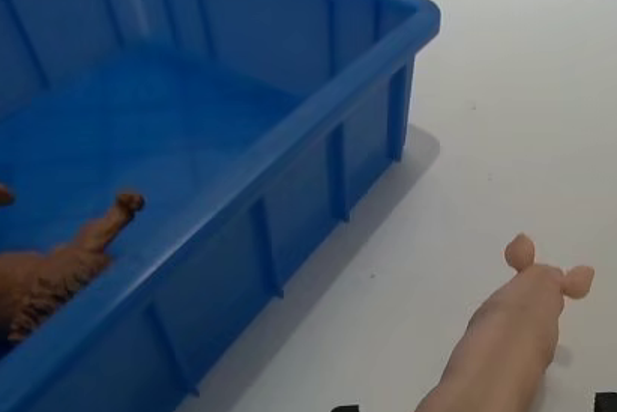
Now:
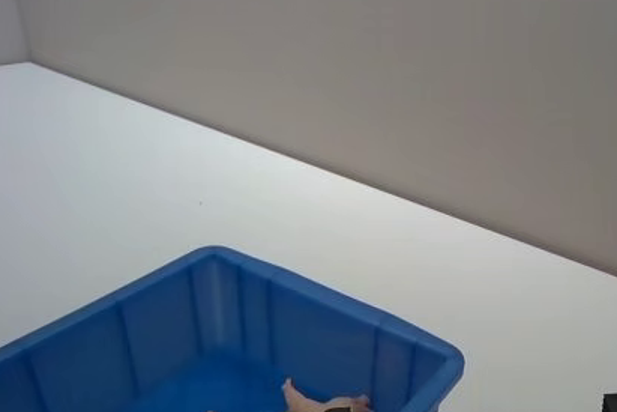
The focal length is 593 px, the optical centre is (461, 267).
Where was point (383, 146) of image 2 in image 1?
out of view
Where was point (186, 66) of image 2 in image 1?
out of view
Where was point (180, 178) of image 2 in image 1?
out of view
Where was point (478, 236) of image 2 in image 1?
out of view
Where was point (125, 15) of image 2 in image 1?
out of view
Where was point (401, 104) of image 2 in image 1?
out of view
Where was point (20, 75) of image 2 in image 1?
out of view
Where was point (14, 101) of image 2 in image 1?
out of view
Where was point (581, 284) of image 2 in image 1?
out of view
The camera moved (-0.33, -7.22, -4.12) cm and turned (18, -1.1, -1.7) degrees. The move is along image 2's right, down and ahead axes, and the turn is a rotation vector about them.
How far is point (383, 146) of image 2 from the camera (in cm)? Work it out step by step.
Same point in image 1: out of view, so can't triangulate
Depth: about 60.7 cm
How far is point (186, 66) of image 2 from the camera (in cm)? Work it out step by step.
Same point in image 1: out of view, so can't triangulate
Depth: about 67.5 cm
